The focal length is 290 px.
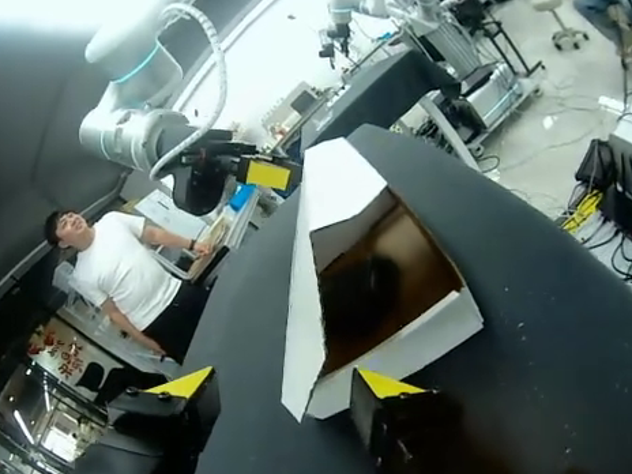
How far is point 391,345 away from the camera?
0.486ft

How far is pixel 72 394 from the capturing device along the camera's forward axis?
6.055ft

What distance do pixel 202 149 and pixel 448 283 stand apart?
0.872 ft

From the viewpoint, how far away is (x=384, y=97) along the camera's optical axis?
1.093m

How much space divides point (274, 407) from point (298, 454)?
0.245ft

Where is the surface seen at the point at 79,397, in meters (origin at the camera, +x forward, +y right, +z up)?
(1.899, -2.483, -1.637)

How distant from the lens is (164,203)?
4.043m

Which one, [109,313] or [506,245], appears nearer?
[506,245]

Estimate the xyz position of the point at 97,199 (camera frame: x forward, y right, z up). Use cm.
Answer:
(339.7, -324.8, 68.2)

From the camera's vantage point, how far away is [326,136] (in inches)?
46.08

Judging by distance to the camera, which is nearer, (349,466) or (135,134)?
(349,466)

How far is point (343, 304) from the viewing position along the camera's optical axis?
0.281 metres

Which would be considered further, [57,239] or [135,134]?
[57,239]

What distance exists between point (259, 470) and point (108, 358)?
3.273 meters

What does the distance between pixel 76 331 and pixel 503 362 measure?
354.6 centimetres

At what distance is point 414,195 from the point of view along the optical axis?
0.315 m

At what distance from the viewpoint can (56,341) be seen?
6.352 ft

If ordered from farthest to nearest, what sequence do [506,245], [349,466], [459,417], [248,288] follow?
[248,288], [506,245], [349,466], [459,417]

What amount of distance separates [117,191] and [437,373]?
17.313 ft

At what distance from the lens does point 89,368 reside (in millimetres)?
1338

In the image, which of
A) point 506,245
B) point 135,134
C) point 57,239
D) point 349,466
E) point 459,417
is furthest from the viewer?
point 57,239

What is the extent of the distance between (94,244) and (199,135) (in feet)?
4.467

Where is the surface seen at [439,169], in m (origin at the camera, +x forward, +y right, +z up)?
(0.307, 0.144, 0.081)
